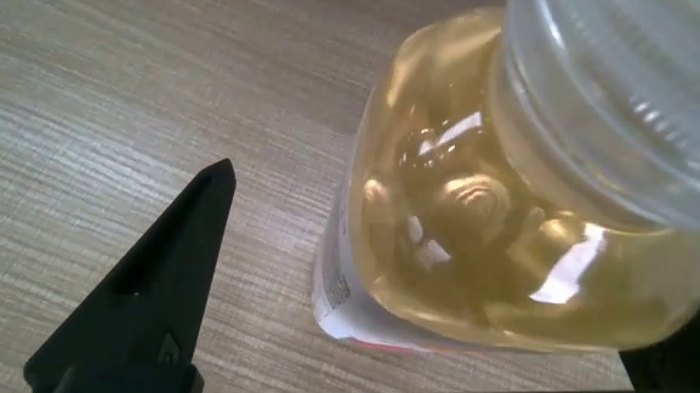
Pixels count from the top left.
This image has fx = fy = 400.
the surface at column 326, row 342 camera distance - 179 mm
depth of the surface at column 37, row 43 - 204 mm
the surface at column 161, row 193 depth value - 188 mm
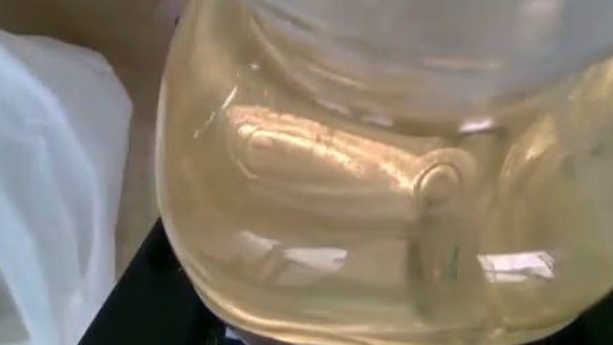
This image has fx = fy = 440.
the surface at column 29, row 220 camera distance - 303 mm
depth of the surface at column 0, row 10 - 448 mm
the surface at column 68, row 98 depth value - 346 mm
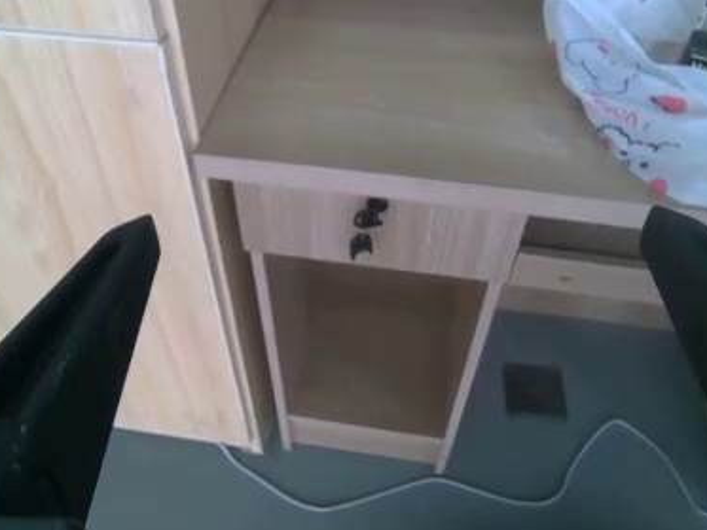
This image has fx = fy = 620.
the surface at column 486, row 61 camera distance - 677 mm
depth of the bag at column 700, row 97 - 524 mm
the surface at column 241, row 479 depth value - 1025 mm
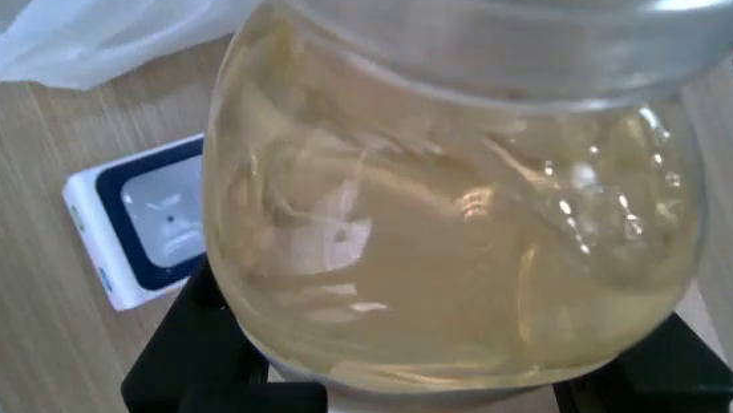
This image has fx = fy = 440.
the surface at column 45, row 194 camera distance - 297 mm
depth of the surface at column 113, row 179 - 272 mm
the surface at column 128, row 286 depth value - 269 mm
